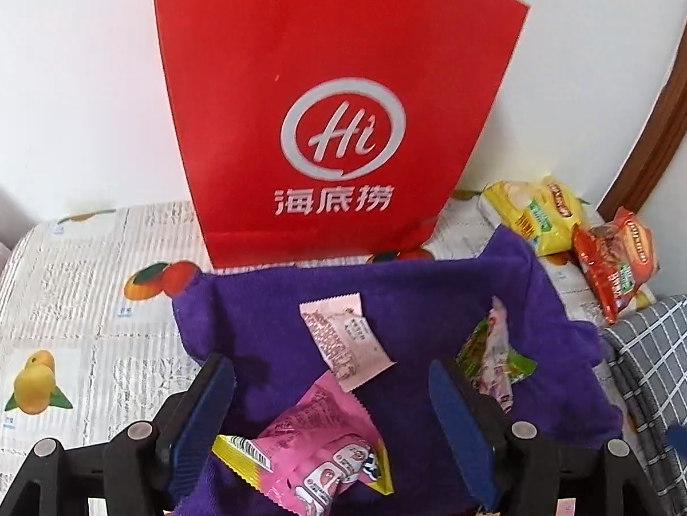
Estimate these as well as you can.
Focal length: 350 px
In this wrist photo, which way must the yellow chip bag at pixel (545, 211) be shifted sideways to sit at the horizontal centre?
left
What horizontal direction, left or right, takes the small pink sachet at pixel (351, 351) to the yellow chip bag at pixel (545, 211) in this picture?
right
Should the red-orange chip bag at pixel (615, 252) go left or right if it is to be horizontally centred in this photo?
left
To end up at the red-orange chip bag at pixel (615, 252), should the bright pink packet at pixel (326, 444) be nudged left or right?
right
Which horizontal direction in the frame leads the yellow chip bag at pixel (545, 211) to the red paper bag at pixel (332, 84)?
left
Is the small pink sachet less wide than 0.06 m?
yes
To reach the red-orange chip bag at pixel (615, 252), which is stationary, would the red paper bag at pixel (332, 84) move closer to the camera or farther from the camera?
farther
